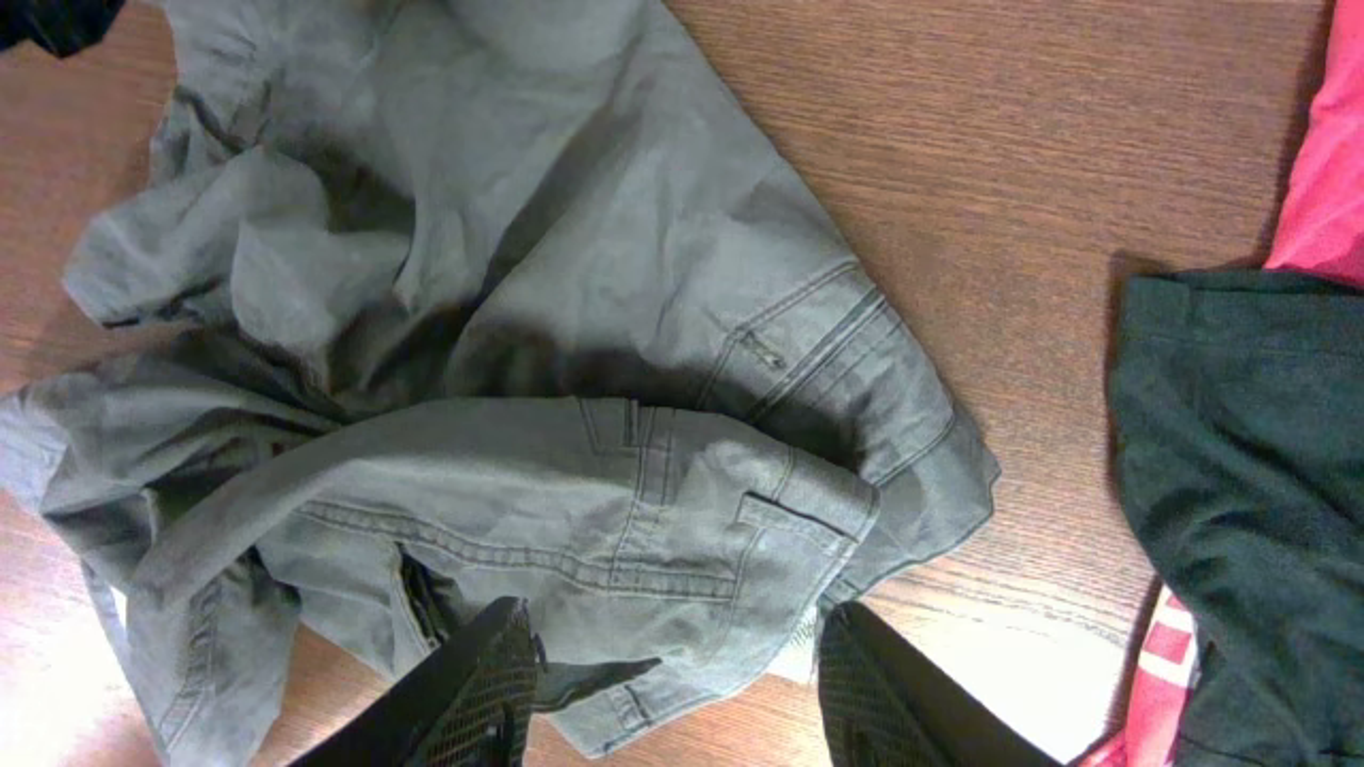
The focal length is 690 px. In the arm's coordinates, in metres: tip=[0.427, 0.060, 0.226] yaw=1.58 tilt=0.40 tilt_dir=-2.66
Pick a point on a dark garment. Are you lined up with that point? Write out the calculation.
Dark garment: at (1239, 373)
Spot straight below the gripper: (761, 450)
Gap right in the picture ≈ 0.184 m
Gap up in the picture ≈ 0.025 m
Picture right, in the arm's axes = (cos(yaw), sin(yaw)) = (cos(1.58), sin(1.58)) = (-0.009, 1.000)
Picture up, in the arm's axes = (-sin(yaw), cos(yaw)) = (-1.000, -0.009)
Move = gap right * picture right + gap up * picture up = 0.184 * (-0.009, 1.000) + 0.025 * (-1.000, -0.009) = (-0.027, 0.184) m
New position = tip + move = (0.427, 0.060) + (-0.027, 0.184) = (0.400, 0.244) m
Length of the move = sqrt((-0.027)^2 + 0.184^2) = 0.186 m
Lined up (within 0.02 m)? 0.186 >= 0.02, so no
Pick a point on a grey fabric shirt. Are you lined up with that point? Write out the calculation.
Grey fabric shirt: at (476, 222)
Spot straight below the gripper: (761, 450)
Gap right in the picture ≈ -0.135 m
Gap up in the picture ≈ 0.091 m
Picture right, in the arm's axes = (cos(yaw), sin(yaw)) = (cos(1.58), sin(1.58)) = (-0.009, 1.000)
Picture up, in the arm's axes = (-sin(yaw), cos(yaw)) = (-1.000, -0.009)
Move = gap right * picture right + gap up * picture up = -0.135 * (-0.009, 1.000) + 0.091 * (-1.000, -0.009) = (-0.090, -0.136) m
New position = tip + move = (0.427, 0.060) + (-0.090, -0.136) = (0.337, -0.076) m
Length of the move = sqrt((-0.090)^2 + (-0.136)^2) = 0.163 m
Lined up (within 0.02 m)? 0.163 >= 0.02, so no
